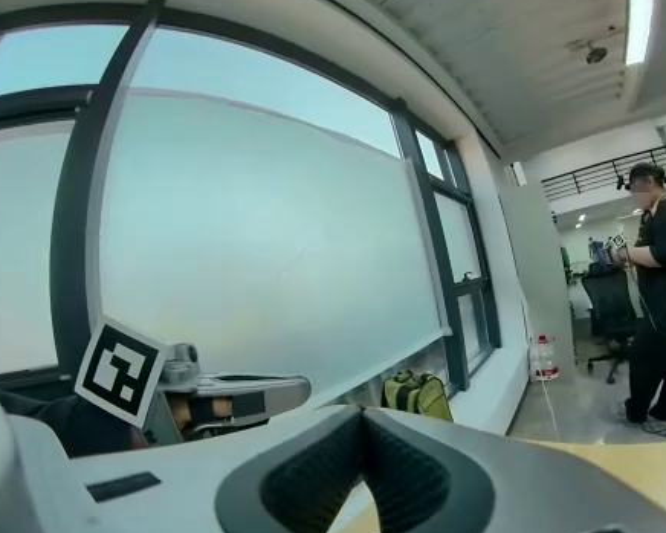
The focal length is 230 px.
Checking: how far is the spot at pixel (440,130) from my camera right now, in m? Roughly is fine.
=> 1.96 m
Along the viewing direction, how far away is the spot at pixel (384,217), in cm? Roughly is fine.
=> 124 cm
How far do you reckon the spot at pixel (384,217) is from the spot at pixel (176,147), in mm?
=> 991 mm
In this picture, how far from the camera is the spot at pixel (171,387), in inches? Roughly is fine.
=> 6 in
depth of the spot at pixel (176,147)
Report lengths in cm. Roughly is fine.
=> 70 cm
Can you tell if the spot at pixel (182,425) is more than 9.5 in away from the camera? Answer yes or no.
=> no
